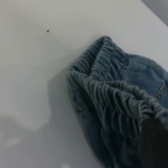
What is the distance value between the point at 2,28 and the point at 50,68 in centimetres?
6.3

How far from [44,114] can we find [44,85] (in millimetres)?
31

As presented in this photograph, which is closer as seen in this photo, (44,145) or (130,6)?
(44,145)

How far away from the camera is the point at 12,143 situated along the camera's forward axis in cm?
18.8

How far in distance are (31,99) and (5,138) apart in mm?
43

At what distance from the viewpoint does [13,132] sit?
191mm

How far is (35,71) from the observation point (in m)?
0.222

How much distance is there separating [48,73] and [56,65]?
16 mm

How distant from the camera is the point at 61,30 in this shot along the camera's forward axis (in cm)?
26.8

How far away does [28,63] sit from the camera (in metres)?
0.220

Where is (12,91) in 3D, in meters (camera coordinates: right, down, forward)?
(-0.067, 0.007, 0.200)

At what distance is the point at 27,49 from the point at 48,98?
5.6 centimetres

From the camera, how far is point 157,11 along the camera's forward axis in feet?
1.456

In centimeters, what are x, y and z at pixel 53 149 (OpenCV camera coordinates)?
(-2.9, 6.4, 20.8)

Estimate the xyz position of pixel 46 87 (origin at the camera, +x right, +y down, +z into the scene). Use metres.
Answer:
(-0.039, 0.003, 0.224)

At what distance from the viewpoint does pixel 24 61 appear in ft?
0.718

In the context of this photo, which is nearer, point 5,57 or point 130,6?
point 5,57

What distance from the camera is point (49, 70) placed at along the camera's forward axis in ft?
0.765

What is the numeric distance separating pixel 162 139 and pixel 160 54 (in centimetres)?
30.8

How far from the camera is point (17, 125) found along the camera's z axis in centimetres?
19.5
